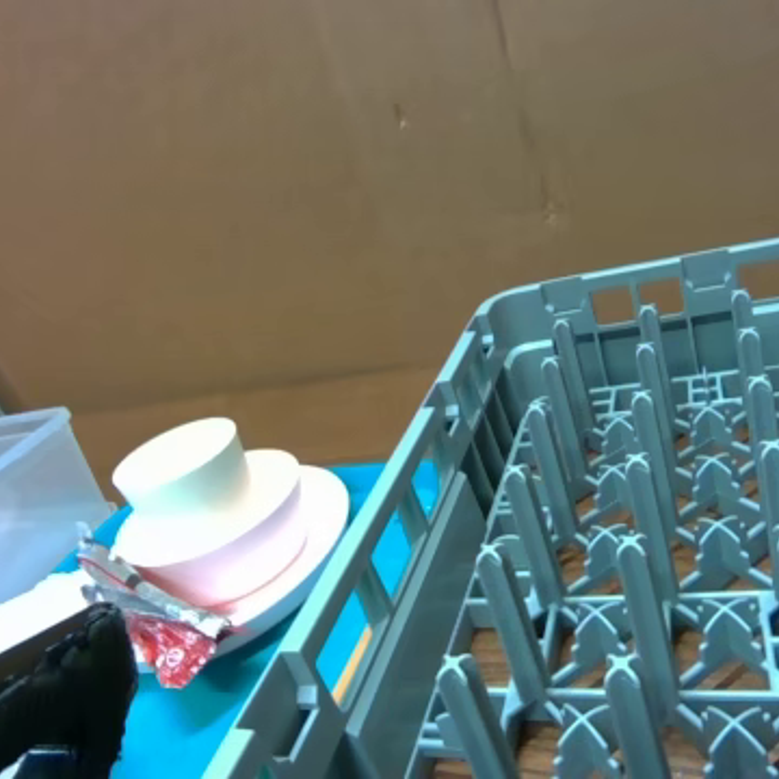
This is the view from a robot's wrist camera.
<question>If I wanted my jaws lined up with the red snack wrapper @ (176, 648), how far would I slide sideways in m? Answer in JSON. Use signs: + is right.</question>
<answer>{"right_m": -0.145}</answer>
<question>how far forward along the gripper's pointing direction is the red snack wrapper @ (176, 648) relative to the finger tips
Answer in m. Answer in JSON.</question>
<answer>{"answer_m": 0.189}</answer>
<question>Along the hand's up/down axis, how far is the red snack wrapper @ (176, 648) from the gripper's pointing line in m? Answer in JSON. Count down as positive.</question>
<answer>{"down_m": 0.192}</answer>
